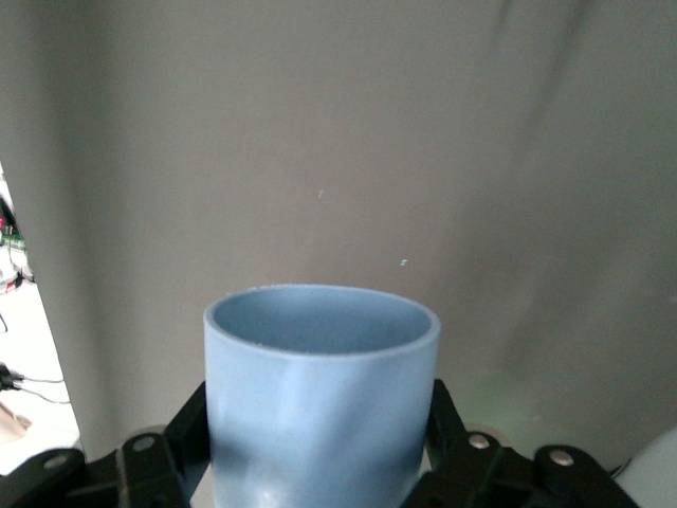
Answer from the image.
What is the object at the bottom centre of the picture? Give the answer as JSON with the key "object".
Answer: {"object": "cup"}
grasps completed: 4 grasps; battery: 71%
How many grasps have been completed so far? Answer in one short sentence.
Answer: 4 grasps have been completed.
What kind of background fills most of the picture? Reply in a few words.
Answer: A plain grey surface
I'm checking: the cup at <321, 393> further than 7.5 inches from the camera? Return a boolean.
Answer: False
Distance between the cup at <321, 393> and point <157, 111> please
In inches, please.
Answer: ~21.9 inches.
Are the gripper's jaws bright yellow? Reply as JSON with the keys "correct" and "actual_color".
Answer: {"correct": false, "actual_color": "black"}
